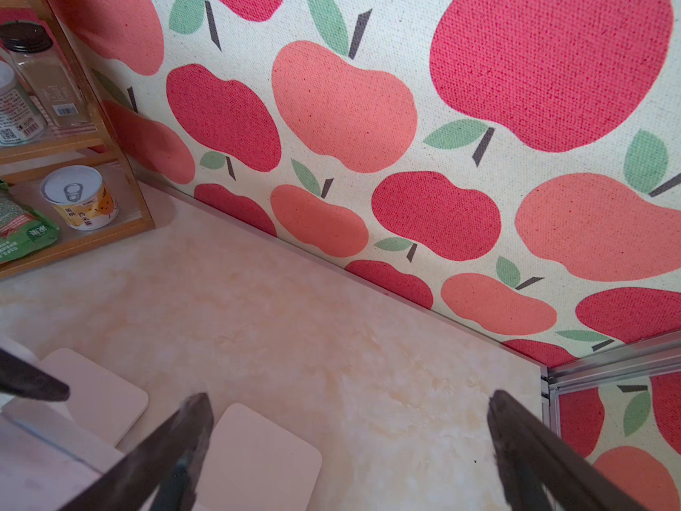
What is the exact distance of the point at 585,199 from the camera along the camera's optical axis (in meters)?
0.328

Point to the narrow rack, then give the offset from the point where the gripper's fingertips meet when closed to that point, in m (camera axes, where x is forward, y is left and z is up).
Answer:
(129, 203), offset (0.434, 0.389, 0.138)

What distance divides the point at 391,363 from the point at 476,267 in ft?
0.674

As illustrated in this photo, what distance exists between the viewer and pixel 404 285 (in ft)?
1.836

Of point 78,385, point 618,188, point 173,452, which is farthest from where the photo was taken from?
point 78,385

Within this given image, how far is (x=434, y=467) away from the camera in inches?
16.68

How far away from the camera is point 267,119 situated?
409 mm

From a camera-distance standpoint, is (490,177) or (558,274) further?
(558,274)

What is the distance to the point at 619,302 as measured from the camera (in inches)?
16.01

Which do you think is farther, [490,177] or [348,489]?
[348,489]

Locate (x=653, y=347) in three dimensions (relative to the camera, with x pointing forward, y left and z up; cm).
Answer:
(42.4, -47.3, -13.0)

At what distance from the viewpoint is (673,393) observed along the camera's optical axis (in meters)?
0.402

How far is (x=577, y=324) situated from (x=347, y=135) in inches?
18.52

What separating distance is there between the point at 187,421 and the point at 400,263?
46.2 cm

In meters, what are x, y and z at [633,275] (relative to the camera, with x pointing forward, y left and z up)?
(0.371, -0.390, -0.025)

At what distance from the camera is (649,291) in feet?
1.239

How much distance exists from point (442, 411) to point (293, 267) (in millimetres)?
341

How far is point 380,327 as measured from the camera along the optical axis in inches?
20.30

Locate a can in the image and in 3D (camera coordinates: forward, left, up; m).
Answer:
(77,196), at (0.446, 0.403, 0.084)
